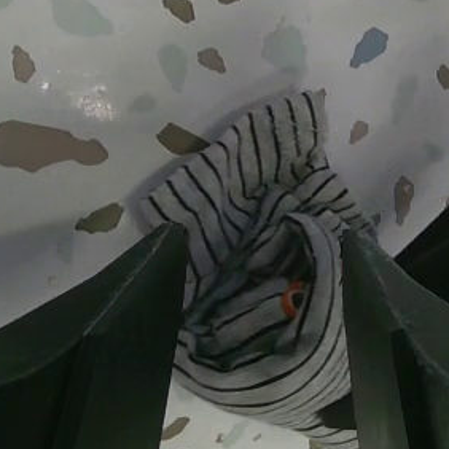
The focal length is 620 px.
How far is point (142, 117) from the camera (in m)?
0.168
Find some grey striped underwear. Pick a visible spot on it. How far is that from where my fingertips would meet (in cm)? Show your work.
Where the fingertips would meet: at (262, 241), depth ≈ 14.8 cm
Grey striped underwear: at (263, 209), depth ≈ 19.1 cm
Ahead = object depth − fingertip depth = 19.1 − 14.8 = 4.3 cm
Right of the fingertips ≈ -0.2 cm
Down from the fingertips ≈ -0.3 cm
Straight-line distance = √(ahead² + right² + down²) = √(4.3² + (-0.2)² + (-0.3)²) = 4.3 cm
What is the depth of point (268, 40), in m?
0.189
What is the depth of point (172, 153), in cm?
17.6
